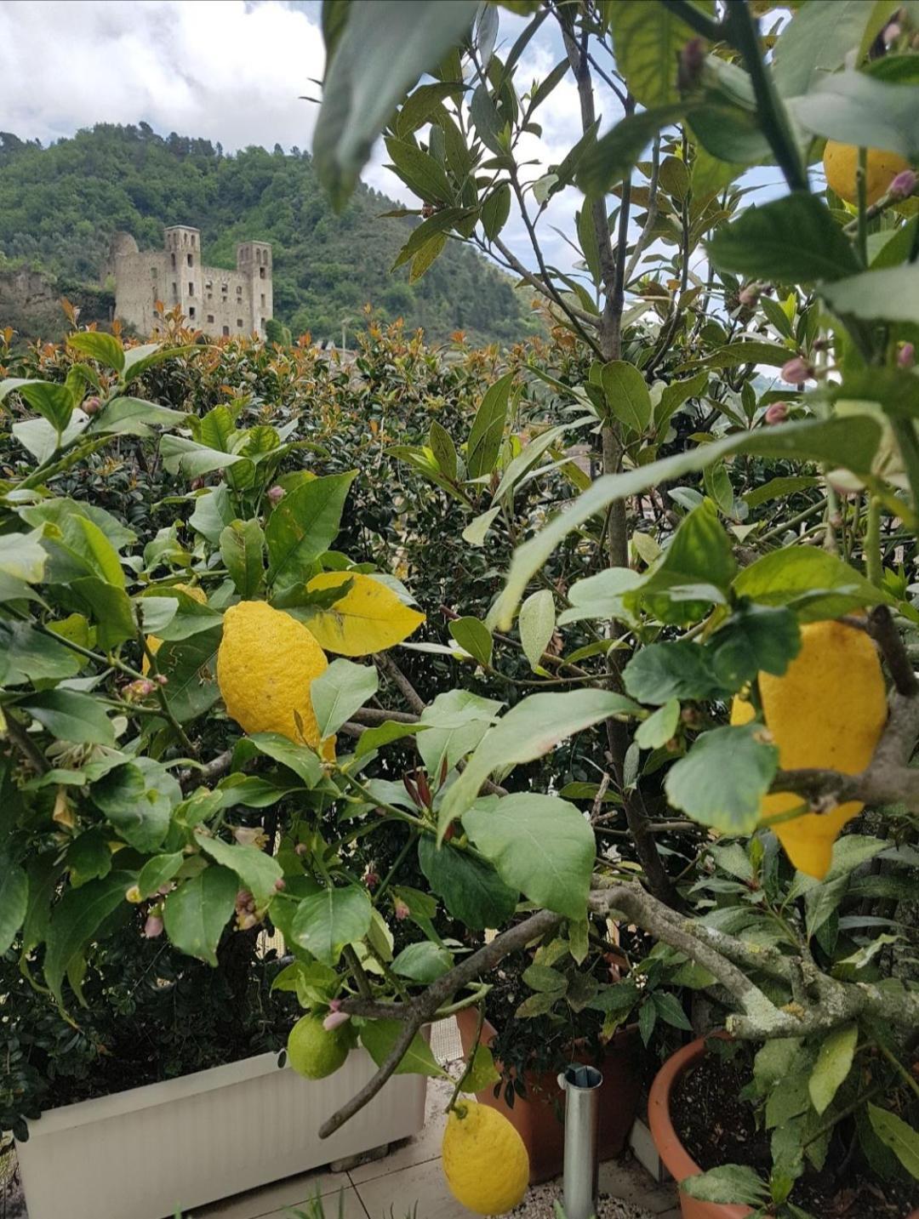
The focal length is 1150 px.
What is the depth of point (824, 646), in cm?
52.7
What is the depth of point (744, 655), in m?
0.511
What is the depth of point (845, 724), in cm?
52.6
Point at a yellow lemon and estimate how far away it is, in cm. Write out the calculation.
Location: (822, 729)
Edges: (802, 870), (836, 622)
Span in pixels = √((836 − 802)² + (870 − 622)²) = 250 px
Real span ≈ 11.5 cm
Distance from the camera = focal length × real span / span in pixels = 1150 × 11.5 / 250 = 52.9 cm
